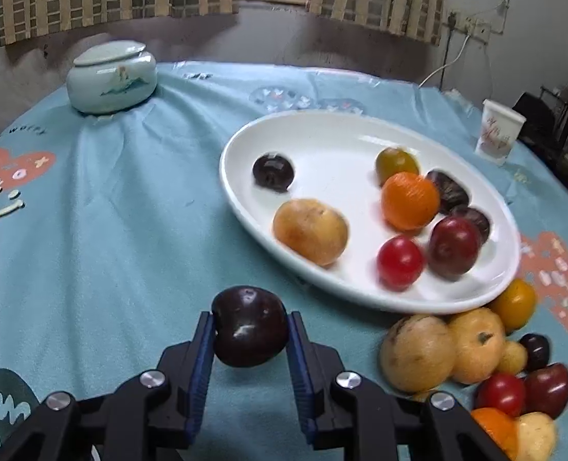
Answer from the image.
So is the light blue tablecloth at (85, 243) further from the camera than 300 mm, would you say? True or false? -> False
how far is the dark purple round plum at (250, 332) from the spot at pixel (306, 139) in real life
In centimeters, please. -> The distance of the spot at pixel (306, 139) from the dark purple round plum at (250, 332) is about 24.6 cm.
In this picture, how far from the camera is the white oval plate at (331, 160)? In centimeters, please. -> The white oval plate at (331, 160) is at a depth of 30.4 cm.
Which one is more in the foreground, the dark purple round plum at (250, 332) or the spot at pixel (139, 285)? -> Depth-wise, of the dark purple round plum at (250, 332) and the spot at pixel (139, 285), the nearer is the dark purple round plum at (250, 332).
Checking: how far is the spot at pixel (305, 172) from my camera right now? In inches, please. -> The spot at pixel (305, 172) lies at roughly 11.1 in from the camera.
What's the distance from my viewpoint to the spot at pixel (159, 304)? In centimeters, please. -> The range from the camera to the spot at pixel (159, 304) is 16.7 cm.
